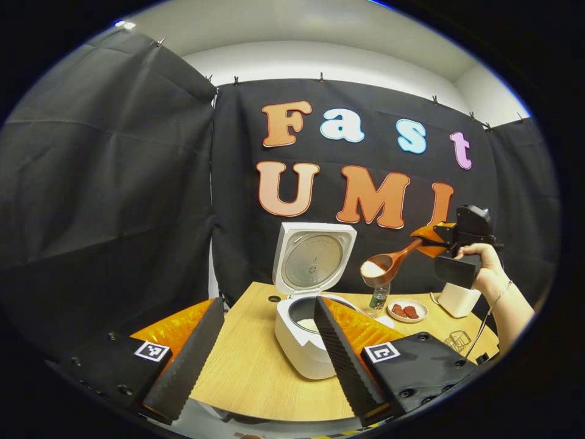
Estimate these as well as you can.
The depth of the surface at (321,248) is 21 inches.
The depth of the surface at (186,262) is 33 inches.
The depth of the surface at (250,205) is 41 inches.
The depth of the surface at (176,294) is 29 inches.
The depth of the surface at (181,319) is 4 inches.
The depth of the surface at (206,84) is 31 inches.
Measured from the camera, the surface at (178,288) is 30 inches away.
